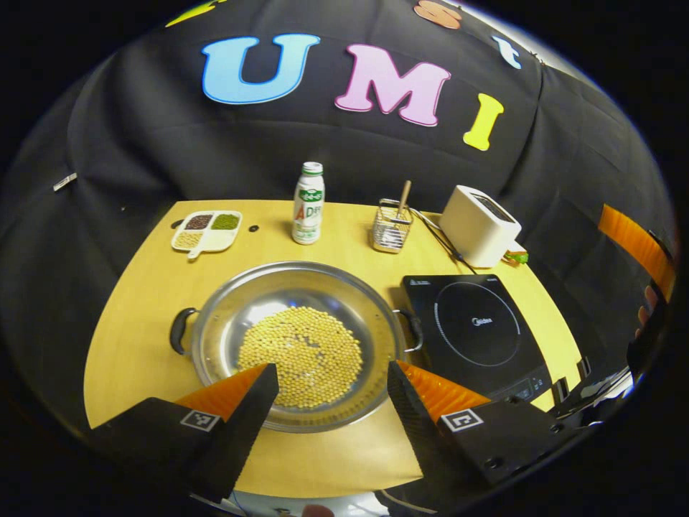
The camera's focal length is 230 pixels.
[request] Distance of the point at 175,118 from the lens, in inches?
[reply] Around 16.0in.
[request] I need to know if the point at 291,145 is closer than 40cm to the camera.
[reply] no
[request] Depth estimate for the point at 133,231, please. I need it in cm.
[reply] The point at 133,231 sits about 60.2cm away.
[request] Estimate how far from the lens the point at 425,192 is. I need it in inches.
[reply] About 30.8in.
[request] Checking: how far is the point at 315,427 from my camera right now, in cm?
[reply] It's about 19.4cm away.
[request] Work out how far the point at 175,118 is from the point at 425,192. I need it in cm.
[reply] My estimate is 88.8cm.
